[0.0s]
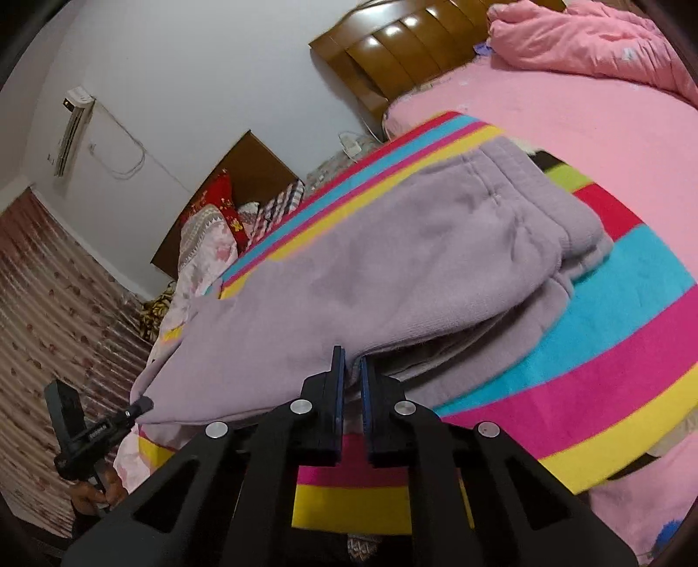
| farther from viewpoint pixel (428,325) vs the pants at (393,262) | The pants at (393,262). |
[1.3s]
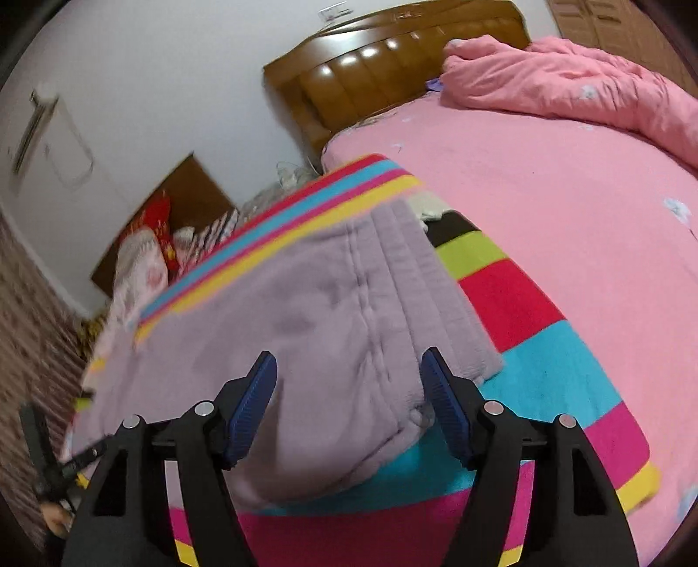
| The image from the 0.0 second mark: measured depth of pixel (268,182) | 157 cm. |
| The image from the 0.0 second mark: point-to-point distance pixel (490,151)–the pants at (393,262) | 14 cm. |
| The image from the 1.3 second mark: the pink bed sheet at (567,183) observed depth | 29 cm. |
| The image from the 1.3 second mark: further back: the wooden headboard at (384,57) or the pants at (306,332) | The wooden headboard. |
